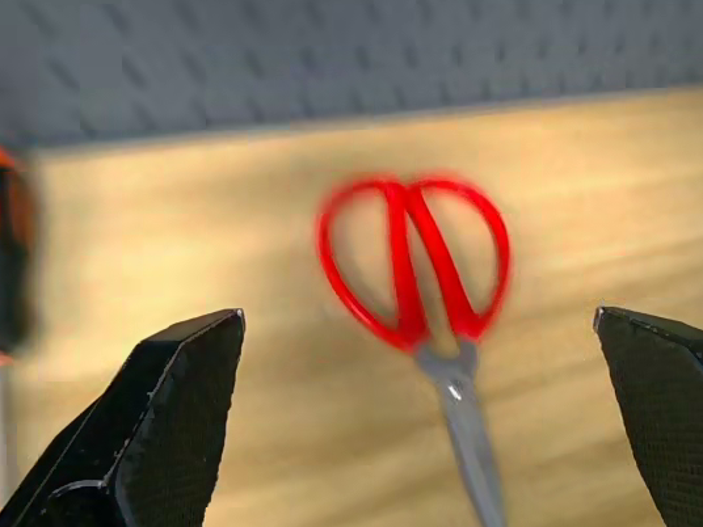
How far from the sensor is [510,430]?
201 millimetres

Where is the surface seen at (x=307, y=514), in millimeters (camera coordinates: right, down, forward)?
(-15, 87, 176)

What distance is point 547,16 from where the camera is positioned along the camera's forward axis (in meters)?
0.248

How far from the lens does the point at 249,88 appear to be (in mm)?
239

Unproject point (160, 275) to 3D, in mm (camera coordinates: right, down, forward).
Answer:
(-77, 5, 213)

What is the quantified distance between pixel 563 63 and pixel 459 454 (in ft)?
0.694

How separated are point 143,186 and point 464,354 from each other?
158mm

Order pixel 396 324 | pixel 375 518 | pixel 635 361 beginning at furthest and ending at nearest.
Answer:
pixel 396 324, pixel 375 518, pixel 635 361

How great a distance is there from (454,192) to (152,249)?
0.457 feet

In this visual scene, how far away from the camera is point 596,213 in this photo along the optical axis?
10.43 inches

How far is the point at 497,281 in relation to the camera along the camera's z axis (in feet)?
0.762

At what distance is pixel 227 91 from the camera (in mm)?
236

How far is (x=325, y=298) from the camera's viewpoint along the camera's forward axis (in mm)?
219

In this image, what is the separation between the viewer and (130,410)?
2.54 inches

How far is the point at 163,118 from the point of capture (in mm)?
240

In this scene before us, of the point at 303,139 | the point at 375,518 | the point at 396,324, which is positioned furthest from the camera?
the point at 303,139

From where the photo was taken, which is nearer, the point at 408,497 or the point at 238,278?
the point at 408,497

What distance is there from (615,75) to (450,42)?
11.6 cm

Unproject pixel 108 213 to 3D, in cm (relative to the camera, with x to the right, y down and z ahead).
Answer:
(-10.3, -2.1, 22.5)

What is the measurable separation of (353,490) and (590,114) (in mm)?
252

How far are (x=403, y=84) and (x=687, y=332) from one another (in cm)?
20.7

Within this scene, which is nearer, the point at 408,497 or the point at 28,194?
the point at 408,497

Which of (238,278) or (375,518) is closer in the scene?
(375,518)
